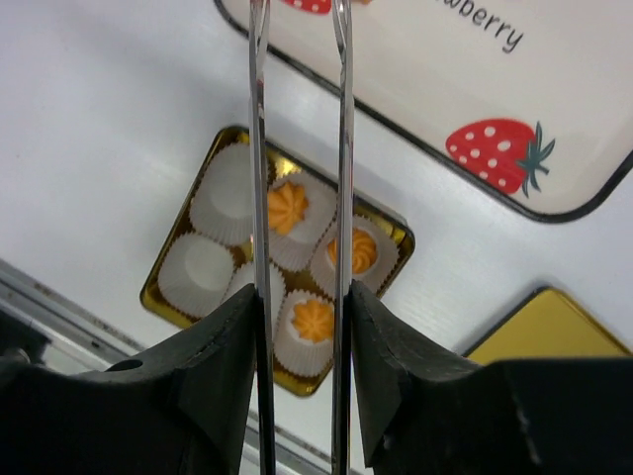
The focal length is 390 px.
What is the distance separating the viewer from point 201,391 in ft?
0.233

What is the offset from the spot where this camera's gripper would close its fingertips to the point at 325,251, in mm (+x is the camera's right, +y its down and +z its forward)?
(12, -9, 187)

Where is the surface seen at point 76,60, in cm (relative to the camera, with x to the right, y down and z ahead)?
(-20.6, -15.3, 32.9)

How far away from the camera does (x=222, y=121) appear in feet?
1.087

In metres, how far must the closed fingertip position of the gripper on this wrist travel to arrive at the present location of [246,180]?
0.205

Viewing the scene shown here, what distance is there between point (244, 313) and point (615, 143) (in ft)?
1.081

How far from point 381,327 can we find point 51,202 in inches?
15.00

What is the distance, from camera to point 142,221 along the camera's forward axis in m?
0.360

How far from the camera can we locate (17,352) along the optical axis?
408mm

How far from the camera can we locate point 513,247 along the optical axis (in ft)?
1.095

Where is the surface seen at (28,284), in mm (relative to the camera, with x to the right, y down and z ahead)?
(-292, 44, 389)

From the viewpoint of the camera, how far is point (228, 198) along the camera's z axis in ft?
1.120

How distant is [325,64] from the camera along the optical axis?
1.017ft

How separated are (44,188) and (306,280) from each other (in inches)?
10.26

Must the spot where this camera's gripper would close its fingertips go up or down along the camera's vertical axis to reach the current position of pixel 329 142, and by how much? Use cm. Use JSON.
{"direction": "up", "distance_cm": 10.2}

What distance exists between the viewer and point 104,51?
325 mm

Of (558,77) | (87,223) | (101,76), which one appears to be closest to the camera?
(558,77)

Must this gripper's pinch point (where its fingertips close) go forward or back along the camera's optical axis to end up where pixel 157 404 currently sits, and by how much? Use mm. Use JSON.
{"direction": "back", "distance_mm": 96}

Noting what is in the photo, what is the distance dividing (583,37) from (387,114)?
0.153 metres

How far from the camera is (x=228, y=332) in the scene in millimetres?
96

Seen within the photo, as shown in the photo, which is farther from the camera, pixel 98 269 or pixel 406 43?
pixel 98 269

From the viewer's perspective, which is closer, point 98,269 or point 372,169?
point 372,169

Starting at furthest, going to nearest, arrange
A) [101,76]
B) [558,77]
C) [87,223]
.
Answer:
1. [87,223]
2. [101,76]
3. [558,77]

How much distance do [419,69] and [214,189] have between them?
193mm

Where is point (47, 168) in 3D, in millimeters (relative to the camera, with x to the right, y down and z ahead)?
(-249, -66, 356)

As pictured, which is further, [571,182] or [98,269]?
[98,269]

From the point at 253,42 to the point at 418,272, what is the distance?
9.23 inches
